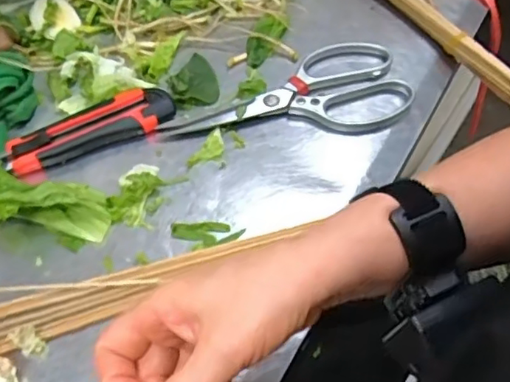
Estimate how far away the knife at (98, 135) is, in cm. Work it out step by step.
Opposite edges: (5, 159), (173, 101)
Physical size parallel to the image plane ≈ 15.3 cm
Size in pixels = √((173 - 5)² + (159 - 101)²) = 178 px
Focal length ≈ 580 px
Distance = focal length · physical size / size in pixels = 580 · 15.3 / 178 = 49.9 cm
